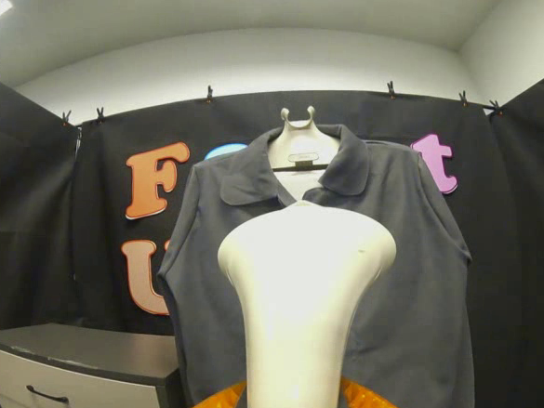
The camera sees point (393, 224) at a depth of 1.4 ft.
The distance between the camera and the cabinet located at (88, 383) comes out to 1.1 ft.
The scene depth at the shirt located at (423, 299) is 1.2 ft.
